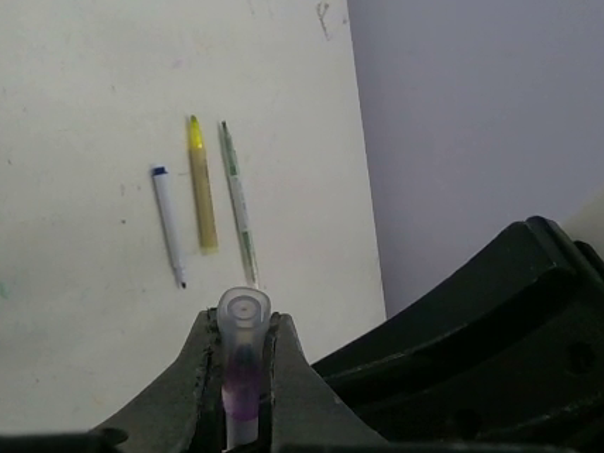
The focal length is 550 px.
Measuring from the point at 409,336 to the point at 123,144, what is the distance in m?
0.256

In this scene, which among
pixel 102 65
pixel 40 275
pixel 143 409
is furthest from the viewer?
pixel 102 65

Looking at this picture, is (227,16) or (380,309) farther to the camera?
(380,309)

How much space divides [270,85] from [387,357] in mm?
413

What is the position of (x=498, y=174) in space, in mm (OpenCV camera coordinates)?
(260, -69, 734)

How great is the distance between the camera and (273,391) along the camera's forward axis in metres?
0.091

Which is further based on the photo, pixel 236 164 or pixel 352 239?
pixel 352 239

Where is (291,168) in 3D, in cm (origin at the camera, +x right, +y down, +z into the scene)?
(-1.1, -5.9, 56.0)

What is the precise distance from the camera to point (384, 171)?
0.797m

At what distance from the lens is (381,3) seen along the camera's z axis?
760mm

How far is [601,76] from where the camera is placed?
66.6cm

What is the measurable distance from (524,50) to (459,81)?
0.281 feet

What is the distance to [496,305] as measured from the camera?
154mm

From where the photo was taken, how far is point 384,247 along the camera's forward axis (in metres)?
0.816

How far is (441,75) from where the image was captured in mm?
743

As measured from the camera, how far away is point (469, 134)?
74.1 cm

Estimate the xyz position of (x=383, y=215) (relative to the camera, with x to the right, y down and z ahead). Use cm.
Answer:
(11.8, -1.6, 80.9)

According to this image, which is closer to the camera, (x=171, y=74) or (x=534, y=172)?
(x=171, y=74)

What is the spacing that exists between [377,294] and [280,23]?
14.91 inches

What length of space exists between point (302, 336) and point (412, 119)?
1.209 feet

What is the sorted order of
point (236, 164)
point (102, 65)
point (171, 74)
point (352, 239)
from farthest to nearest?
point (352, 239)
point (236, 164)
point (171, 74)
point (102, 65)

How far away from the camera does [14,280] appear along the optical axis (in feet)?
0.911

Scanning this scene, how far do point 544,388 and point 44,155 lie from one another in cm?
27.1
